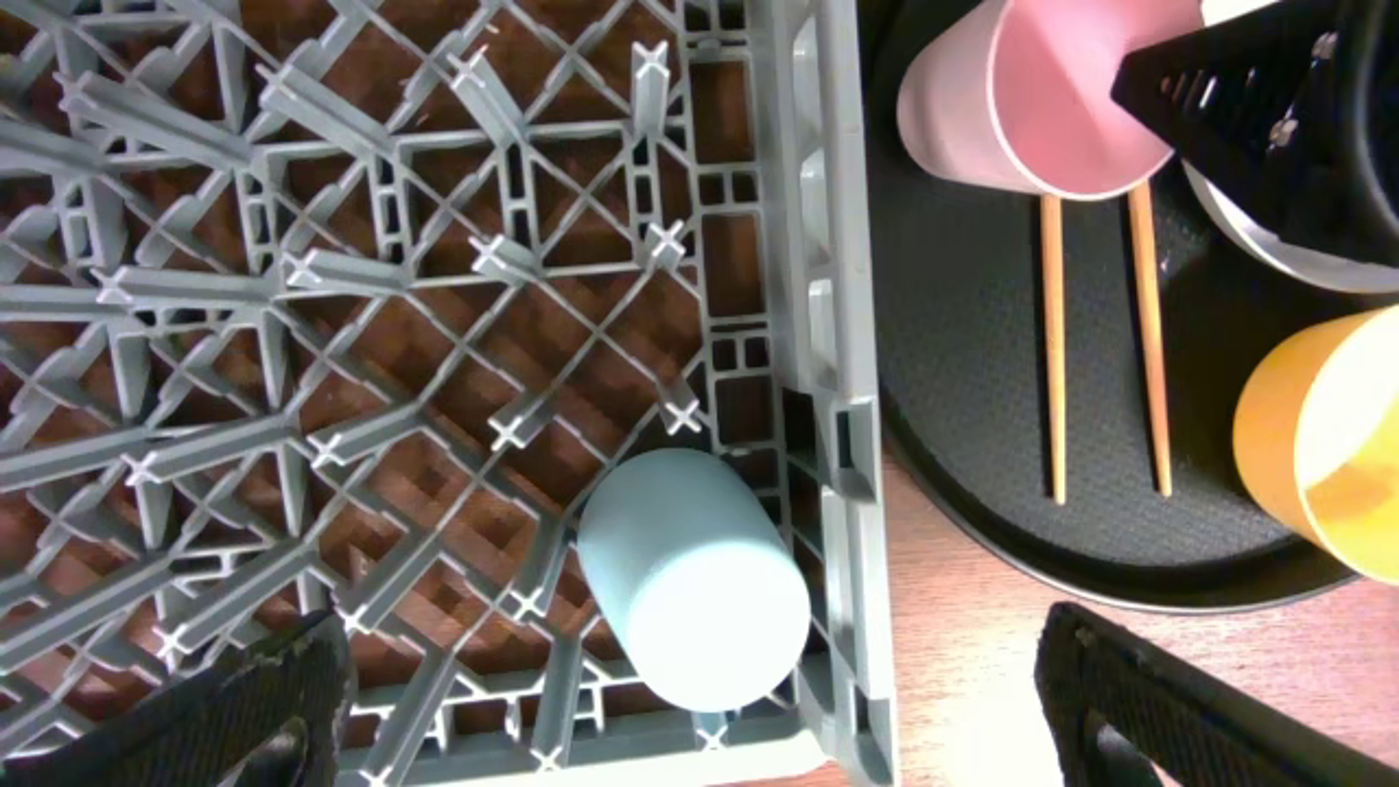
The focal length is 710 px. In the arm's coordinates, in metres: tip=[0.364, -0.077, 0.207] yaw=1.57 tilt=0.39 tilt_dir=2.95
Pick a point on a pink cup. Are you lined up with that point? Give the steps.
Pink cup: at (1041, 64)
Where the gripper would land: (660, 436)
Gap right in the image: about 0.132 m
Gap up in the image: about 0.139 m
Image right, in the arm's axes = (cos(yaw), sin(yaw)) = (cos(1.57), sin(1.57)) = (0.001, 1.000)
Image up, in the arm's axes = (-sin(yaw), cos(yaw)) = (-1.000, 0.001)
Move = gap right * image right + gap up * image up = 0.132 * (0.001, 1.000) + 0.139 * (-1.000, 0.001) = (-0.139, 0.132) m
New position = tip + move = (0.364, -0.077) + (-0.139, 0.132) = (0.225, 0.055) m
Length of the move = sqrt((-0.139)^2 + 0.132^2) = 0.192 m
Lined up (within 0.02 m)? 0.192 >= 0.02, so no
